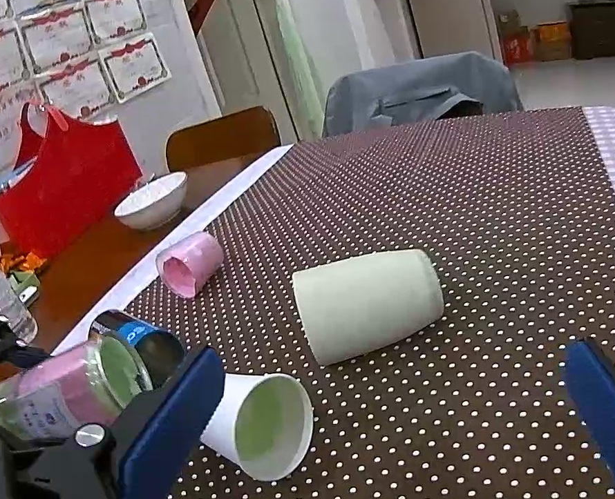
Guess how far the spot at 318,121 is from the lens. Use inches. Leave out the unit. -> 98.1
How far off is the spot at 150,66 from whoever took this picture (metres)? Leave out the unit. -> 1.413
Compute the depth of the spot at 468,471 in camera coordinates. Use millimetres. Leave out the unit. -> 219
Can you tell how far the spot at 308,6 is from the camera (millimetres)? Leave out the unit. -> 2158
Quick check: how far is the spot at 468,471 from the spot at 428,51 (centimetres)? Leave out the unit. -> 379.5
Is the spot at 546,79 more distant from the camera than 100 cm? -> Yes
